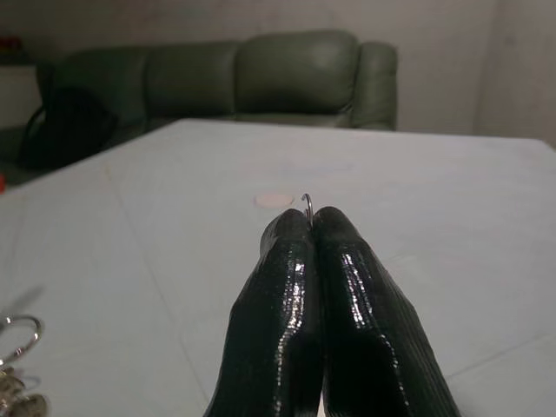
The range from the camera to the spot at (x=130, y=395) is 7.5 inches.
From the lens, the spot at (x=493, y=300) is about 9.7 inches away.
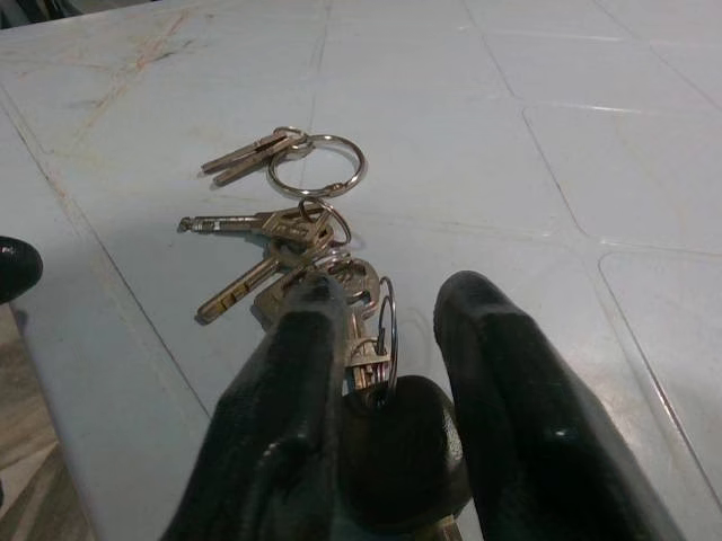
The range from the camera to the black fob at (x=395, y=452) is 3.7 inches.
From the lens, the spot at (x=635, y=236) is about 6.2 inches away.
